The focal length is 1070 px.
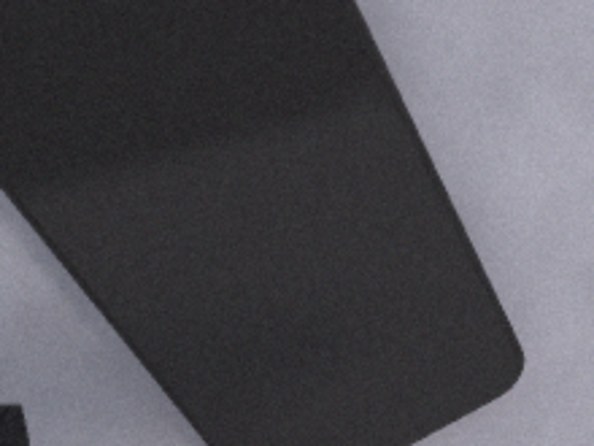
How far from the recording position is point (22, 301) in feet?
0.692

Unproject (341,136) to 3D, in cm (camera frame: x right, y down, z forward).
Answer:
(0.8, -1.6, 19.7)

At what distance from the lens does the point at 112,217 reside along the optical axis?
196 mm

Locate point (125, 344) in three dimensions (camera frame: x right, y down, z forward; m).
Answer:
(-0.034, 0.024, 0.220)

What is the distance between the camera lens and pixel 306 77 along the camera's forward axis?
0.623 feet

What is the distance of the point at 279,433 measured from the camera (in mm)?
229

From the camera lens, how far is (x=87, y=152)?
189 mm

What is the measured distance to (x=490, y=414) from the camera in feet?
0.820

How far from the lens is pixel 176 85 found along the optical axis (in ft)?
0.611

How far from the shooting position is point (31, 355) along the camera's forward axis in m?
0.217
